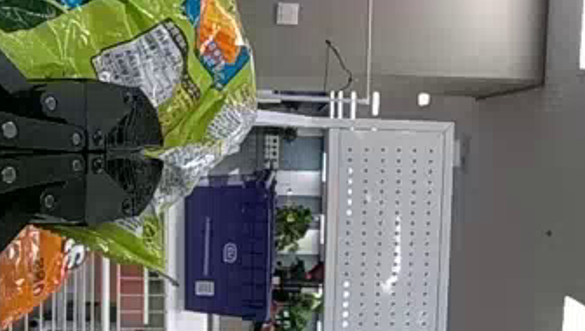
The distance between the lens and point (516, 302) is 2.437m.
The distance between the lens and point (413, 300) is 0.596m.
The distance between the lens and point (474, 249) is 3.045m.
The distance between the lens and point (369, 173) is 0.576m.
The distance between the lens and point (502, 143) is 2.637m.
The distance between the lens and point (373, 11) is 2.177m.
